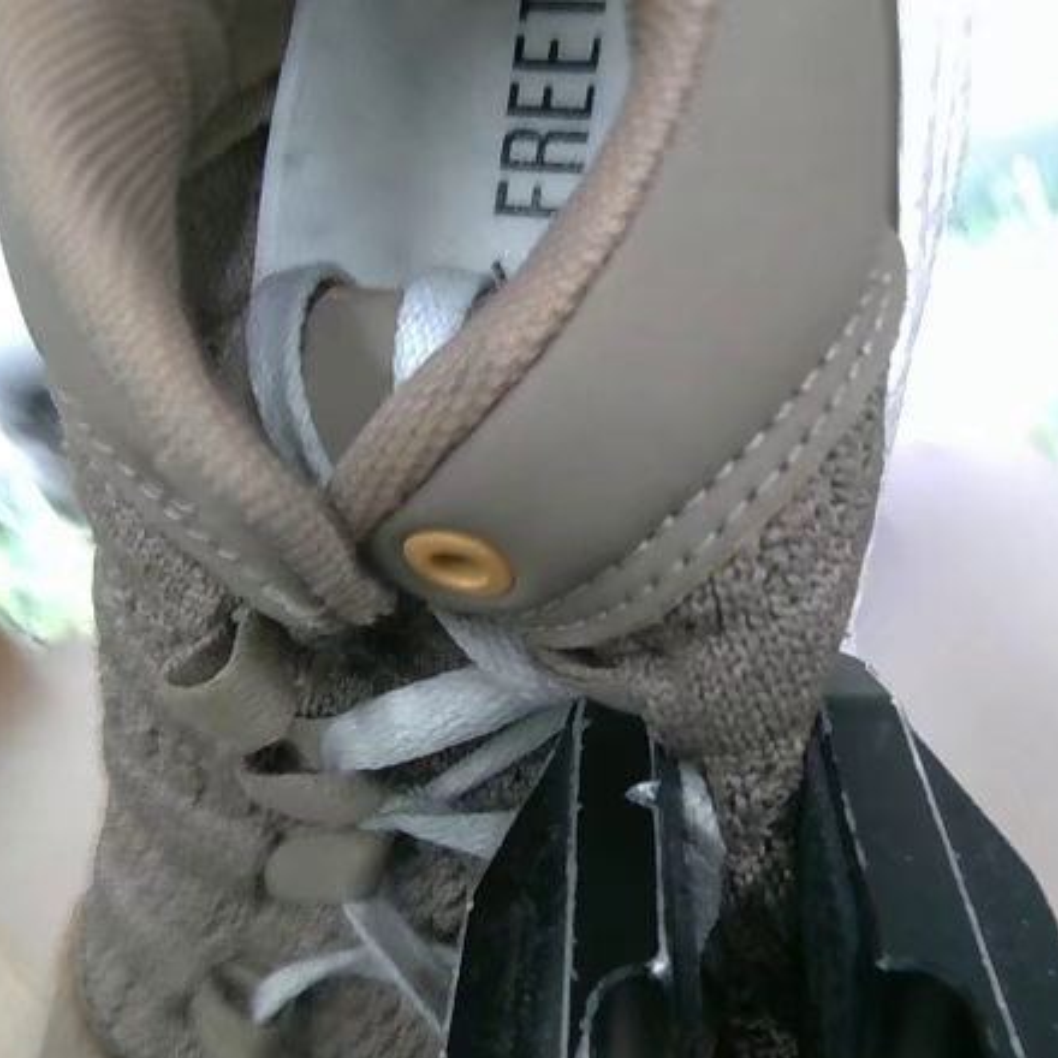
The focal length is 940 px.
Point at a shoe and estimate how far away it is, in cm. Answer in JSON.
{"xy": [590, 347], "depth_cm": 5.6}
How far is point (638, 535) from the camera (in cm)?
6.0
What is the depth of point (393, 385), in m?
0.07
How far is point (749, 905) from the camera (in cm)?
7.2
